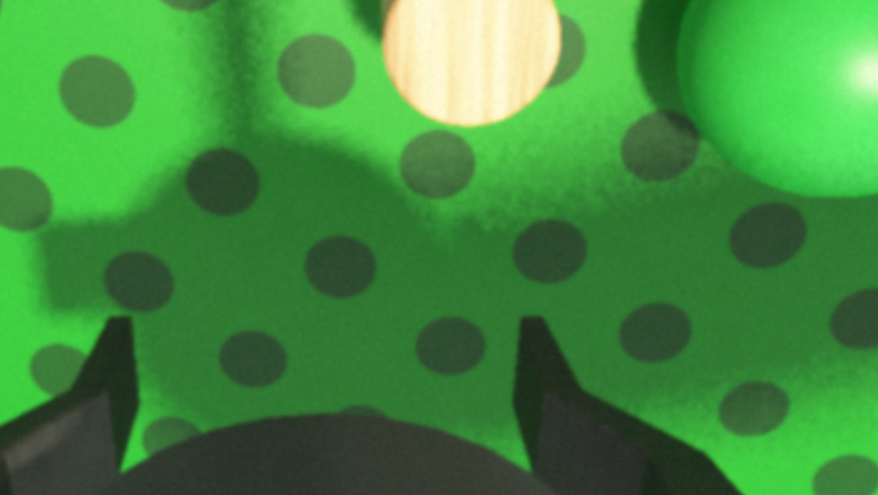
- Camera frame vertical offset sign from the tool axis for the cylinder: up
- the ball separation from fingertips: 4 inches
- offset from gripper axis to the point at <157, 11>: left 2 inches and up 2 inches
- the cylinder side-to-side offset relative to the gripper: right 1 inch
